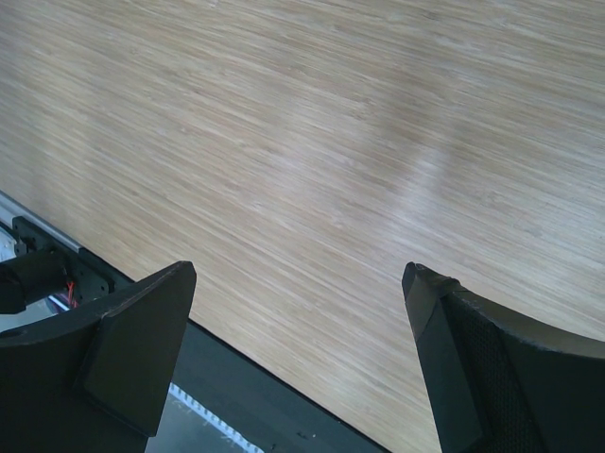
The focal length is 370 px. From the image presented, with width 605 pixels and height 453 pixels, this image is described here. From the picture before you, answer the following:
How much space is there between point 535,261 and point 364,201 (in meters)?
0.123

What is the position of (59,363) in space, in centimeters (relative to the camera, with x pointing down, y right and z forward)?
(2.6, -4.6, 6.8)

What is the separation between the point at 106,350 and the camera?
8.4cm

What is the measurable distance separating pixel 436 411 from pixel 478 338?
0.042 meters

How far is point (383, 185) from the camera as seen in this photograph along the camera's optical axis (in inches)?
10.87

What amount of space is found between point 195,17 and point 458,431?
0.337 meters

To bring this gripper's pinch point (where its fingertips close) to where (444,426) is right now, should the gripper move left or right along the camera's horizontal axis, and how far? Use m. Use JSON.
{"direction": "right", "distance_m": 0.045}

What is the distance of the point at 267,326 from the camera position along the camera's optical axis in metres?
0.371

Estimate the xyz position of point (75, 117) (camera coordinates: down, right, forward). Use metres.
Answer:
(-0.122, -0.256, 0.410)

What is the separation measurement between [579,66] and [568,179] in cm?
6.4

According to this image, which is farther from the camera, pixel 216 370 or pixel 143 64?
pixel 216 370

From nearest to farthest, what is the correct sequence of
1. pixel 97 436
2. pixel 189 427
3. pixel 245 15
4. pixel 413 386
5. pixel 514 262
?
1. pixel 97 436
2. pixel 514 262
3. pixel 245 15
4. pixel 413 386
5. pixel 189 427

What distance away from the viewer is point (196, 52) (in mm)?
316

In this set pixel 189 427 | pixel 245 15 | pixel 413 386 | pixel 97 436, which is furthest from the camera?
pixel 189 427

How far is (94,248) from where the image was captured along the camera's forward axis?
1.533 feet

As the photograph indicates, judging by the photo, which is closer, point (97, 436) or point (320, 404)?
point (97, 436)

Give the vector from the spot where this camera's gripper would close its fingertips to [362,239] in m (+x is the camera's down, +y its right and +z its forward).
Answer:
(-0.008, 0.050, 0.147)

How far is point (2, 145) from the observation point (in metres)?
0.494

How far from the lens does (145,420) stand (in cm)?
10.5

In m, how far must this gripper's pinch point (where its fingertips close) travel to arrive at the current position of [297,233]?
0.174

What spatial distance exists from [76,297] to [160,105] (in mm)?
310

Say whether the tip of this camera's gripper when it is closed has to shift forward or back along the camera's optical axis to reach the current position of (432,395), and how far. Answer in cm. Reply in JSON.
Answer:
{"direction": "back", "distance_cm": 3.1}

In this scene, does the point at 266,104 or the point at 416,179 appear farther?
the point at 266,104

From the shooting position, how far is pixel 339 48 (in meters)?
0.261

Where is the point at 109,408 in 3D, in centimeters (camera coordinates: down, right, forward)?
(4.3, -4.6, 8.6)

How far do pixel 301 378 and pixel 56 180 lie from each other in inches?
15.20

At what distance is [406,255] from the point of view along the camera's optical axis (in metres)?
0.284
